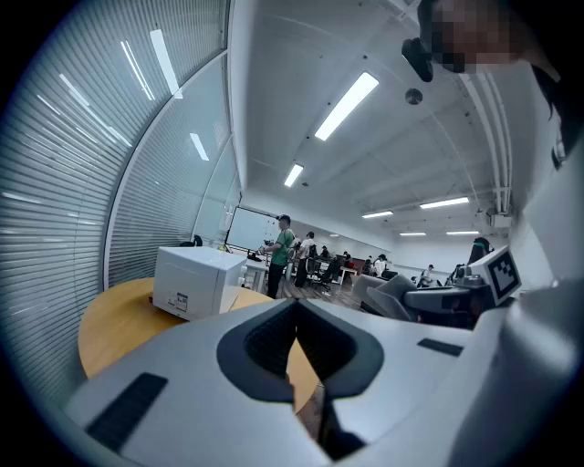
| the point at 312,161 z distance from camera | 132.7 in |
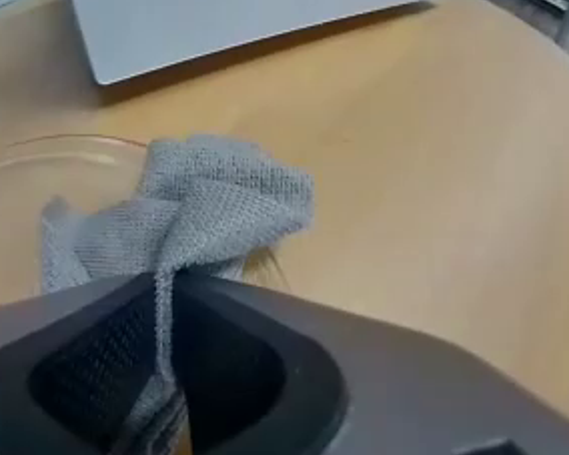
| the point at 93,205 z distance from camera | 5.6 in |
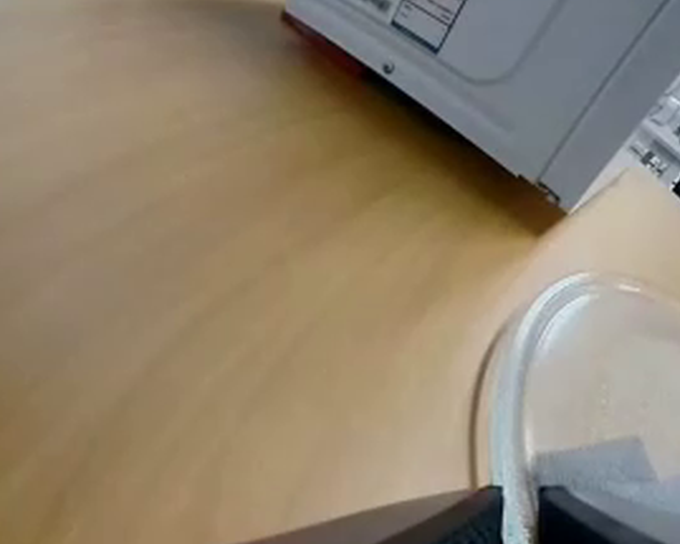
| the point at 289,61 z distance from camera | 11.8 in |
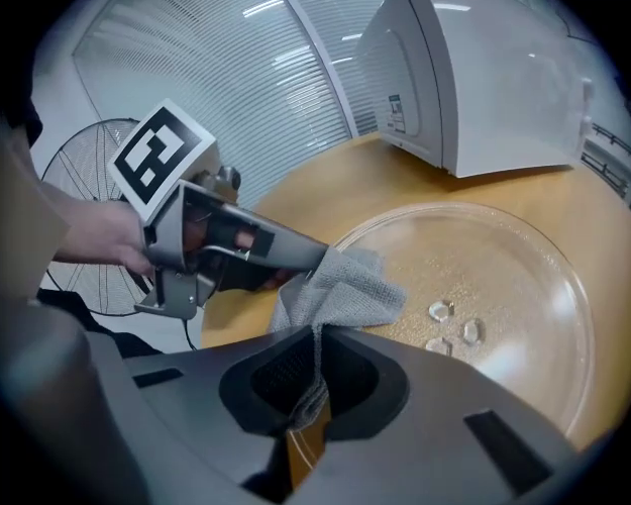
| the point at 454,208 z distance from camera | 5.3 in |
